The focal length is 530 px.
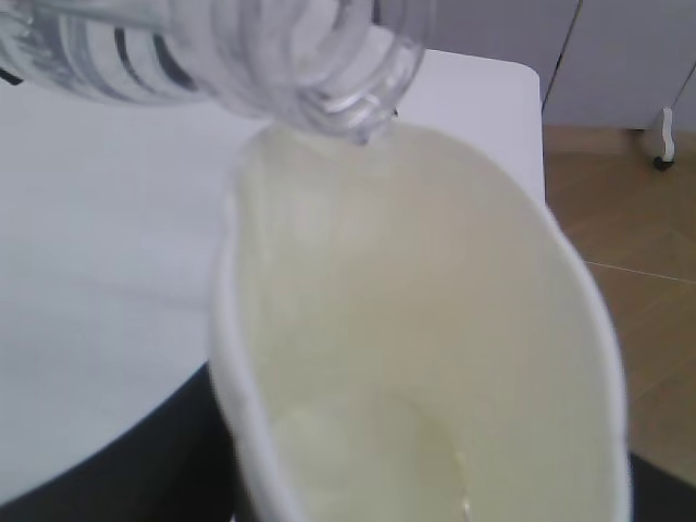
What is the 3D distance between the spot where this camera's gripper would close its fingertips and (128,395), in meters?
0.237

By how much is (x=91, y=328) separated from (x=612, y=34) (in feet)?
5.726

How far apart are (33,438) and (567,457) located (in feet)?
0.994

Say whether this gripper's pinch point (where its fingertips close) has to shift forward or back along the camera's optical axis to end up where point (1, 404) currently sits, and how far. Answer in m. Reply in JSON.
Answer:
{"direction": "forward", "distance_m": 0.182}

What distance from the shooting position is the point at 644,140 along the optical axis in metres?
1.925

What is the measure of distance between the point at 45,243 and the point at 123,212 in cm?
5.7

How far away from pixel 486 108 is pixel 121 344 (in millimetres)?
416

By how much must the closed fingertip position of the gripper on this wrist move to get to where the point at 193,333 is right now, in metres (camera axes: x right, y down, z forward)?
(-0.101, 0.026, 0.222)

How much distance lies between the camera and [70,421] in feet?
0.978

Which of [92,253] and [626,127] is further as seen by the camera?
[626,127]

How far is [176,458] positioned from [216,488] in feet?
0.049

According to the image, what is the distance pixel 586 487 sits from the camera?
0.219 ft

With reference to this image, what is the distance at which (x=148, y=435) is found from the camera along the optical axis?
0.081 meters

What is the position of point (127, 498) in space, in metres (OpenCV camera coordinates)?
(-0.027, 0.031, 0.065)

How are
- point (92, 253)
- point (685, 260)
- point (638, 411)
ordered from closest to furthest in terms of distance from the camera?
point (92, 253)
point (638, 411)
point (685, 260)

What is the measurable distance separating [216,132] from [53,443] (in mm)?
301

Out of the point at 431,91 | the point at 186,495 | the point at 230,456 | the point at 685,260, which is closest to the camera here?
the point at 186,495

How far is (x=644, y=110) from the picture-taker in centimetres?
183.0

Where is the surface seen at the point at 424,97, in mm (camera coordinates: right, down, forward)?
(81, -155, 568)

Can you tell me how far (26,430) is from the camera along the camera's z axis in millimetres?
293

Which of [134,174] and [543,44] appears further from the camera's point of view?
[543,44]

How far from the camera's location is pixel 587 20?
1.598 m

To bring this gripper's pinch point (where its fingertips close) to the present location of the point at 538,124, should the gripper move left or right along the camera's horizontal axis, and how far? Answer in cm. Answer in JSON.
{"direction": "right", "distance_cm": 19.0}

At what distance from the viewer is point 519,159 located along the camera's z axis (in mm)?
499

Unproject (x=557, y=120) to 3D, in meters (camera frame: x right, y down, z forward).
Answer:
(0.724, -0.427, 1.865)

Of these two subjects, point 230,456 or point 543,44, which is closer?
point 230,456

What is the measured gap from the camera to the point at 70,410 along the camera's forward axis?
303mm
